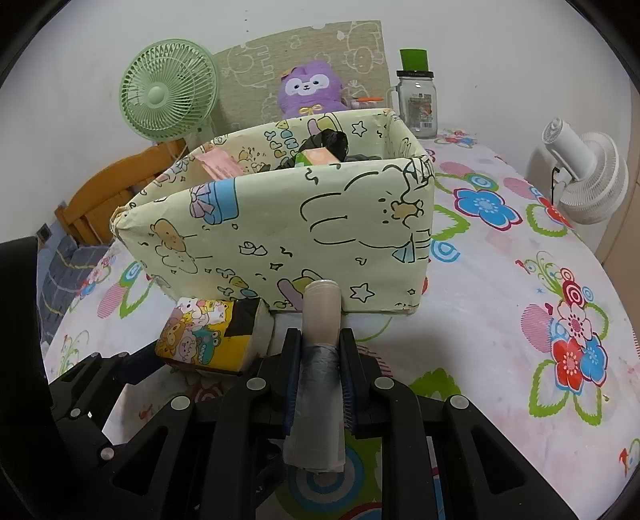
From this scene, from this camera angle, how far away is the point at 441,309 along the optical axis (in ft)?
0.474

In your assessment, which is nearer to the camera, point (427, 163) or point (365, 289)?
point (427, 163)

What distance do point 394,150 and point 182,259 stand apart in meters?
0.150

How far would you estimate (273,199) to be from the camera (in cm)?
9.6

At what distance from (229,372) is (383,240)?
0.338ft

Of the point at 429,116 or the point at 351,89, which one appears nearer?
the point at 429,116

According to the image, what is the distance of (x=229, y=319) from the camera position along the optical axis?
14.2cm

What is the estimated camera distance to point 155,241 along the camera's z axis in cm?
12.4

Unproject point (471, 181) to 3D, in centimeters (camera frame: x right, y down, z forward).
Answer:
(19.4, -11.8, 25.3)

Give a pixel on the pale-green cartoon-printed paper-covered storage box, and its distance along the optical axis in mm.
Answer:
(280, 224), 106 mm

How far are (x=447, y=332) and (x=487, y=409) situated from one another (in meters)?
0.055

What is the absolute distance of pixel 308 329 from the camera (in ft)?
0.399

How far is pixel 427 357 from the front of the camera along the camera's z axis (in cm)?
12.5

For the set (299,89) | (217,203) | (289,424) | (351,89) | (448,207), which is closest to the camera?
(289,424)

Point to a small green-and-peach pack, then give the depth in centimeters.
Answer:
(316, 157), 14.5 centimeters

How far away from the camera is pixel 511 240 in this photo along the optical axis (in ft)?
0.564

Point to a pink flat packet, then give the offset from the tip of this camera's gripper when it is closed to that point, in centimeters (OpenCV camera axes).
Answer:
(218,166), offset (-9.7, -14.0, 8.0)

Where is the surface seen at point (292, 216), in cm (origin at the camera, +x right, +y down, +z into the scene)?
(-1.1, -2.4, 10.1)

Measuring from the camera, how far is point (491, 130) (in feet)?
1.465

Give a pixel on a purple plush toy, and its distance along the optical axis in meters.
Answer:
(310, 90), 0.380 meters

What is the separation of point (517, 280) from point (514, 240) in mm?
53
